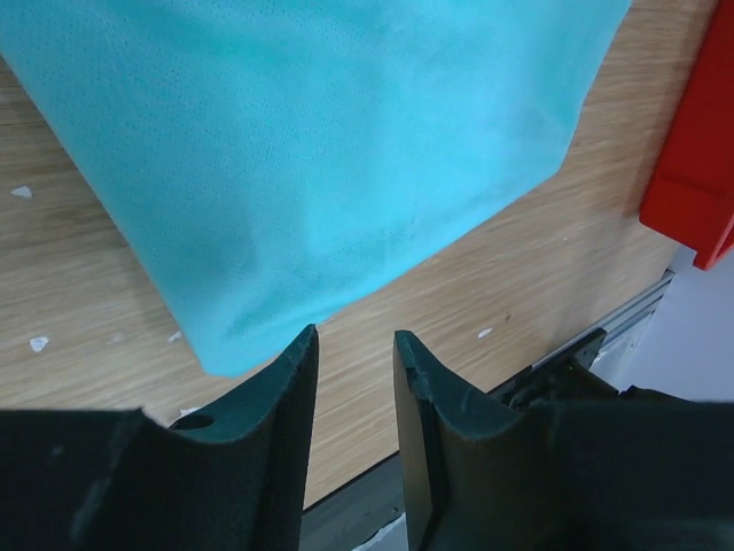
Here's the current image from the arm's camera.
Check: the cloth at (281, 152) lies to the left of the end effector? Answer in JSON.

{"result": true}

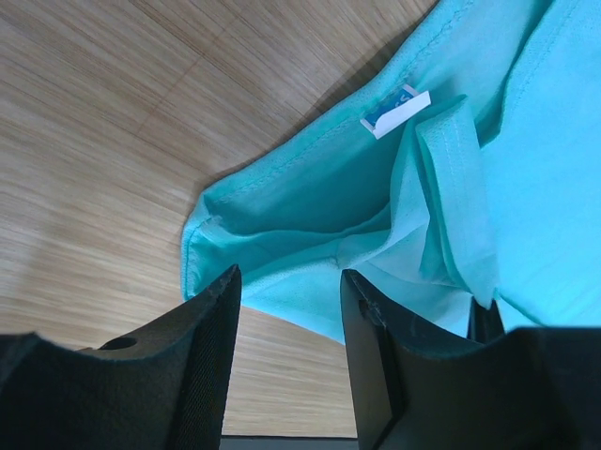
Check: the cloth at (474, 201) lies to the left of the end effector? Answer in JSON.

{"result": false}

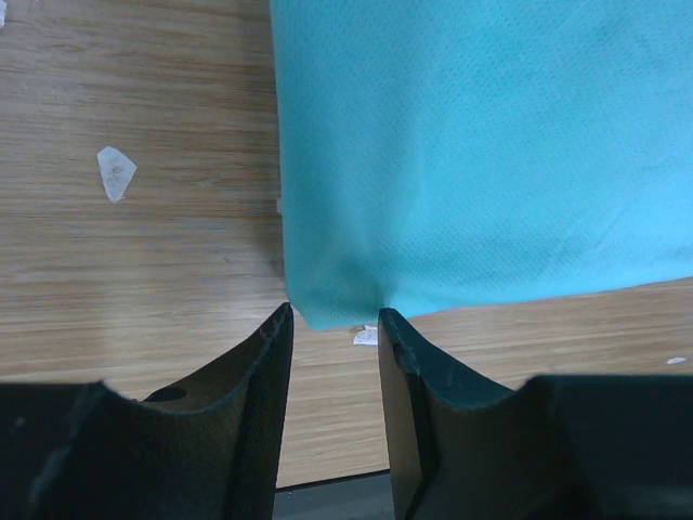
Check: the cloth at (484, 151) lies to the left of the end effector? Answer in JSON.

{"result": false}

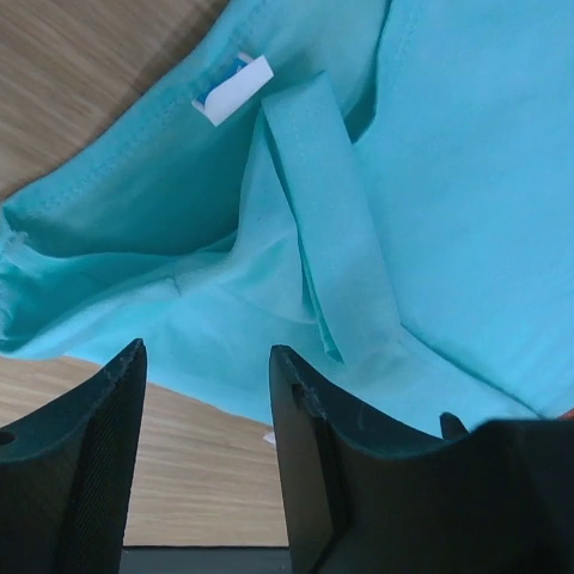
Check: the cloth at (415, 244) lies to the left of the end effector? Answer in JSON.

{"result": false}

